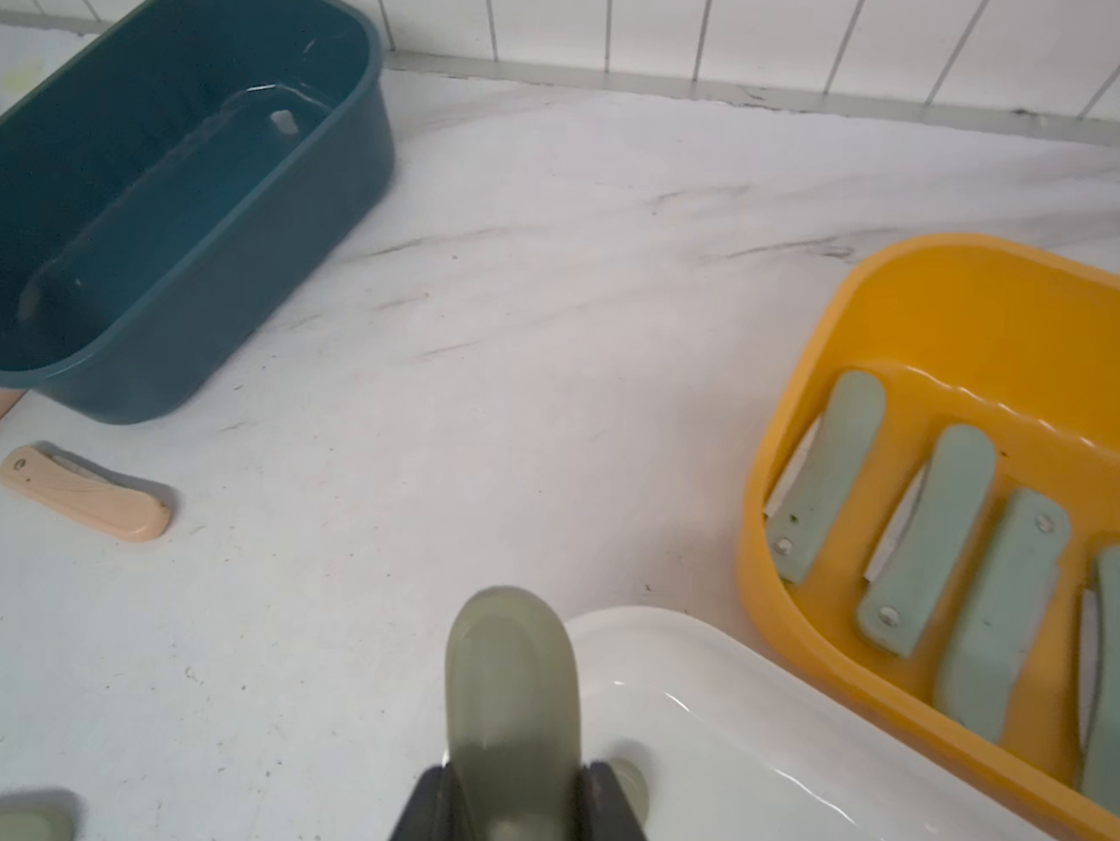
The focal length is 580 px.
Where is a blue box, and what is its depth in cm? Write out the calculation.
Location: (286, 258)
Endpoints: (50, 77), (279, 307)
Size in the image = √((279 − 50)² + (307 − 77)²) = 325 px
Real size ≈ 17.0 cm
Distance from the camera = focal length × real size / size in the image = 580 × 17.0 / 325 = 30.3 cm
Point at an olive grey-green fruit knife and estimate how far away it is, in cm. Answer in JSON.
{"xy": [511, 668], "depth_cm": 9.2}
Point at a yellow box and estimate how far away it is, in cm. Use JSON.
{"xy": [1054, 308], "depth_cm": 21.0}
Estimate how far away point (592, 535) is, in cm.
25.3
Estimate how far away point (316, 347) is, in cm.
30.6
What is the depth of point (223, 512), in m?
0.28
